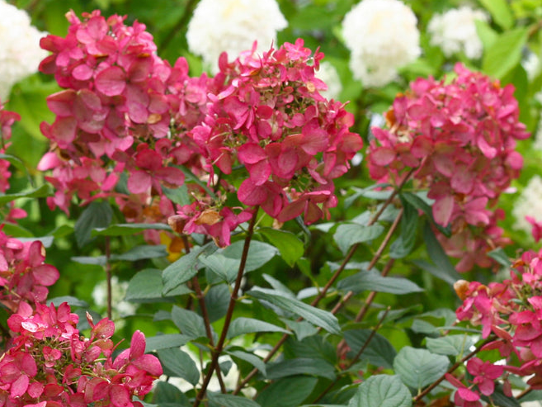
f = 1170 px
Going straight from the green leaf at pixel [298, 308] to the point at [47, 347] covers 213 millimetres.
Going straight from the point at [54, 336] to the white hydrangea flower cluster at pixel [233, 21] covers 783 millimetres.
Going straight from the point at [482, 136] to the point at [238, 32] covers 507 millimetres.
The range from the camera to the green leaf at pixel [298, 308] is 956 millimetres.
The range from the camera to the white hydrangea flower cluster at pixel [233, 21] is 1555 millimetres.
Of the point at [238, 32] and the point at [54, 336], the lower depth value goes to the point at [54, 336].
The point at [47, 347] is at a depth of 866 millimetres.
